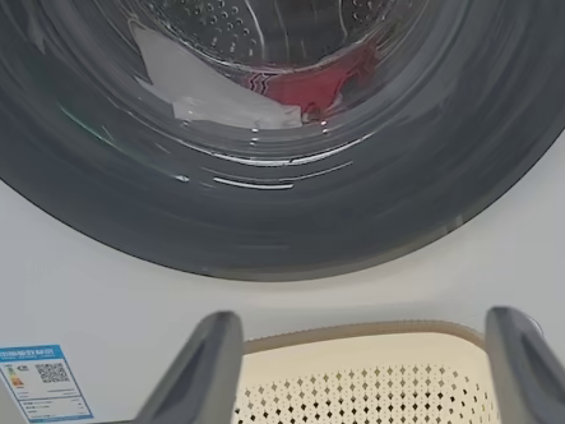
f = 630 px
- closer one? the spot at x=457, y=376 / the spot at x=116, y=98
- It looks like the spot at x=116, y=98 is nearer.
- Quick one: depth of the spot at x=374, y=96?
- Maybe 41.5 cm.
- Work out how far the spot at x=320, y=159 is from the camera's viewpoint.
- About 39.9 cm from the camera.
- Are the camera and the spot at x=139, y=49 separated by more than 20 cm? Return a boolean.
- True
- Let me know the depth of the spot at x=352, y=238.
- Looks like 39.5 cm.
